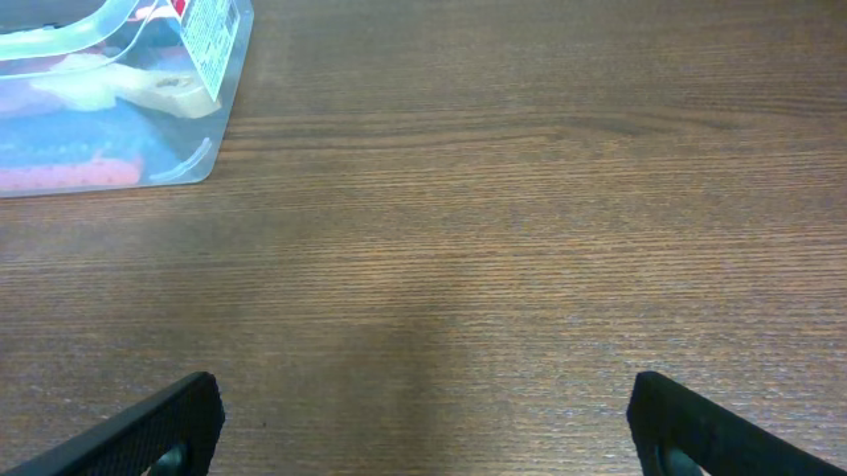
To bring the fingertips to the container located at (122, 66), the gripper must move 12.4 centimetres left, 6.2 centimetres up and 11.7 centimetres forward.
